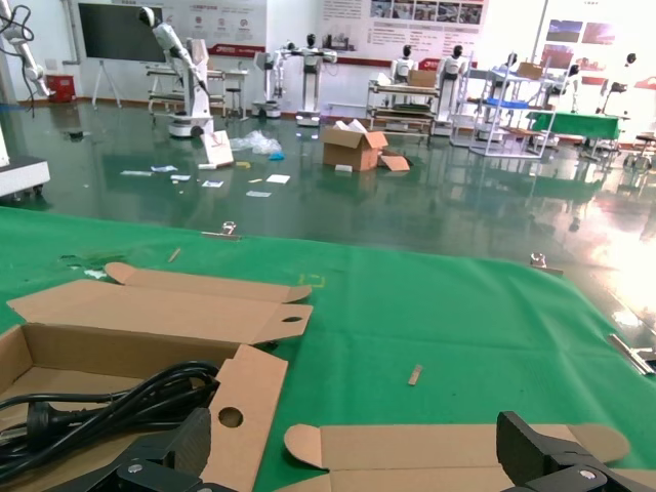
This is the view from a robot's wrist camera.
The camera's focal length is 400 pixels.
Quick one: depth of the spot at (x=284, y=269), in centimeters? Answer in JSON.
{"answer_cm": 65.8}
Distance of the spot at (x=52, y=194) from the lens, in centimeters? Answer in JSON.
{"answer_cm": 294.7}
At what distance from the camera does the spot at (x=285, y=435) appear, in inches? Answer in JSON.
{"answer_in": 13.7}
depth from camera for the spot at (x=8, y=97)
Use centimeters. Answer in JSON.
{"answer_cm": 512.6}
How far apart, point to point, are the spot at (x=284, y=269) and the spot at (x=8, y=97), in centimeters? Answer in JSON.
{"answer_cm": 636.3}
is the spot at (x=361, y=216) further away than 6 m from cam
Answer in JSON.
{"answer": false}
